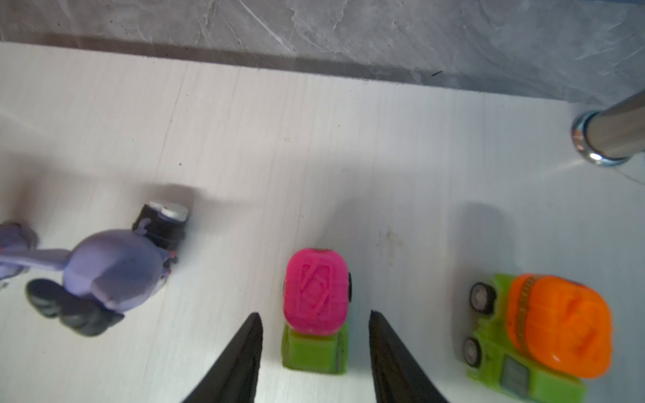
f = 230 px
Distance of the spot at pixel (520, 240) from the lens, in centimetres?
Roughly 11.4 centimetres.
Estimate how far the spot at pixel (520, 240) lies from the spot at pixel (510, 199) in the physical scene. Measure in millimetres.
20 millimetres
